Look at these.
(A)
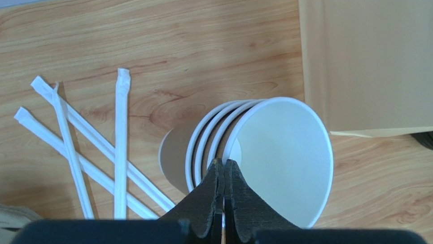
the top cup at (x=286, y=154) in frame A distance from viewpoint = 201 millimetres
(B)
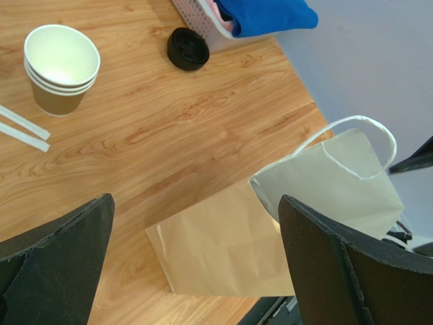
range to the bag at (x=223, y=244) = 307 millimetres
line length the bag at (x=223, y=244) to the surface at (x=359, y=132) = 215 millimetres
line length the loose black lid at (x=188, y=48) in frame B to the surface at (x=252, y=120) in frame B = 210 millimetres
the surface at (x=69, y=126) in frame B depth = 447 millimetres
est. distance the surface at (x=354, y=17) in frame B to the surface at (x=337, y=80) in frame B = 157 millimetres
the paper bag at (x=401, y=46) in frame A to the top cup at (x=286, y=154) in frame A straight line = 98 millimetres
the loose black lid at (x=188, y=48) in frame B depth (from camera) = 610 millimetres
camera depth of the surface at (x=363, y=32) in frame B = 744 millimetres
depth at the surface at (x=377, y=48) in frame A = 198 millimetres
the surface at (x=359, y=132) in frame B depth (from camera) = 367 millimetres
